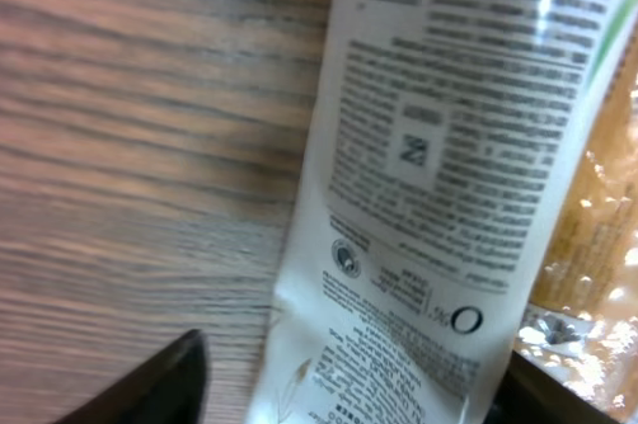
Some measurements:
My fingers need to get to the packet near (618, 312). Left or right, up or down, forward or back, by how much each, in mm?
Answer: right: 64 mm, up: 10 mm and forward: 2 mm
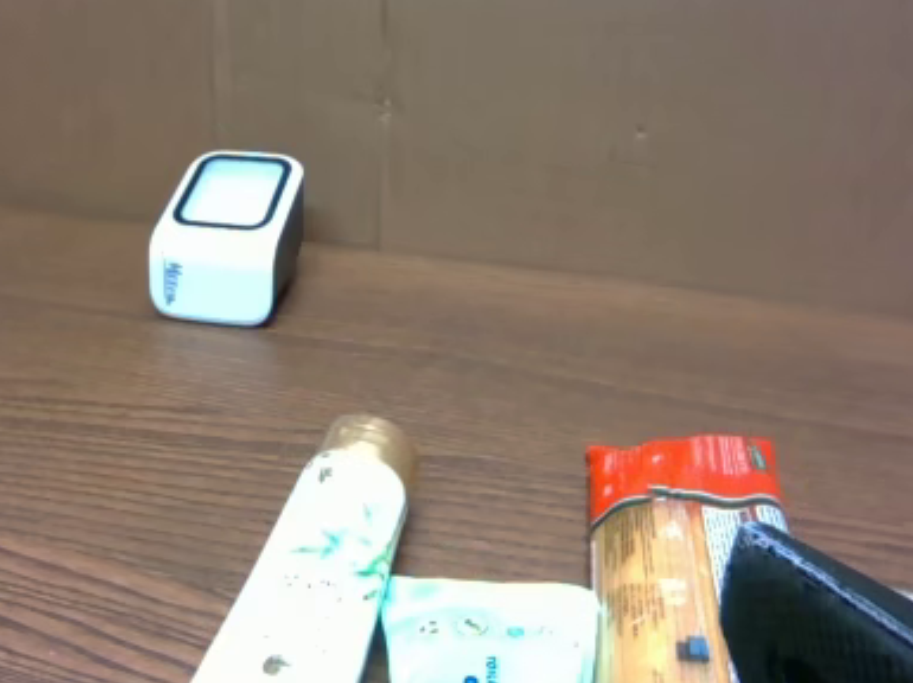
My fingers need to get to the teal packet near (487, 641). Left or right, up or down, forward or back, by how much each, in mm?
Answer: right: 49 mm, down: 155 mm and forward: 121 mm
